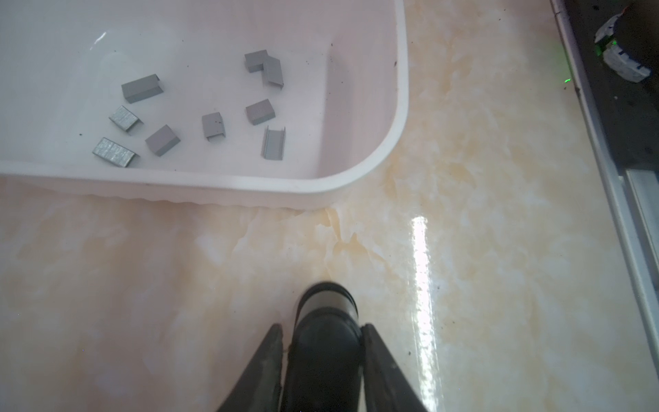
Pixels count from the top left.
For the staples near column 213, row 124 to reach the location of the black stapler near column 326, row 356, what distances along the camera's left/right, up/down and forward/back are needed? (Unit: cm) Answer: right: 8.0; down: 10.3; back: 8.9
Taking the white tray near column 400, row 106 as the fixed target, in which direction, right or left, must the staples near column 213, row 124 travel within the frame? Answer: right
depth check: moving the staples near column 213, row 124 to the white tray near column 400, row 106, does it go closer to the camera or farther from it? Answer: closer
